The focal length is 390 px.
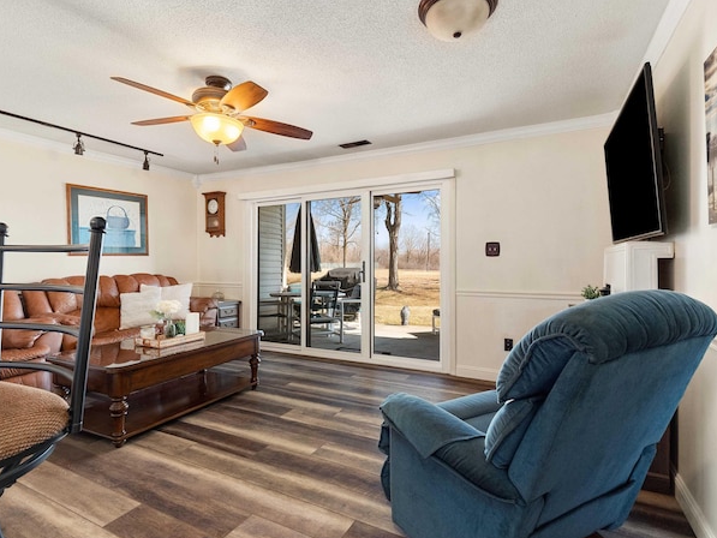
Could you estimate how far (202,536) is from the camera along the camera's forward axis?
1.63 m

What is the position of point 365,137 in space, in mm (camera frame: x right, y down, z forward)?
(74, -1365, 4008)

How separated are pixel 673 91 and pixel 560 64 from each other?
720 mm

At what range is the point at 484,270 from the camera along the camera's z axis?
12.8 feet

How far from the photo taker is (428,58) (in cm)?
247

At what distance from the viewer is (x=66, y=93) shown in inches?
117

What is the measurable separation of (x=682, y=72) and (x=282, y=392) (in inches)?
136

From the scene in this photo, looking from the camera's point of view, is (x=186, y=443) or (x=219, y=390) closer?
(x=186, y=443)

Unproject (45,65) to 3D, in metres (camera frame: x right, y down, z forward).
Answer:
(-2.07, -1.34, 2.55)

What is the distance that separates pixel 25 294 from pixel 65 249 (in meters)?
3.50

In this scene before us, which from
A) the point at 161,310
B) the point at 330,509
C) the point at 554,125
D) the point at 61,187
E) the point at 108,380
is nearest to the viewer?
the point at 330,509

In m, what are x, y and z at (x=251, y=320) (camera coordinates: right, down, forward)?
(-1.46, 0.70, 5.28)

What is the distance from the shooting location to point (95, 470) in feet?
7.02

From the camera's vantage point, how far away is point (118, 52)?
2393 millimetres

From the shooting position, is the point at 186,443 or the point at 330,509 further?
the point at 186,443

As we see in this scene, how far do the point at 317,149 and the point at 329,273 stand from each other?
1.49 meters

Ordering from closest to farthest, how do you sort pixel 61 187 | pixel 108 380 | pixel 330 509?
pixel 330 509 < pixel 108 380 < pixel 61 187

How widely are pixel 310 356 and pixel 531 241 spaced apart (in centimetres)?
288

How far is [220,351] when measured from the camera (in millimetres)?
3154

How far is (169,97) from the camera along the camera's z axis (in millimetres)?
2362

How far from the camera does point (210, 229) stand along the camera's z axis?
18.3 ft

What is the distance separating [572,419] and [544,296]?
114 inches

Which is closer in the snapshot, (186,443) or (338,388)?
(186,443)
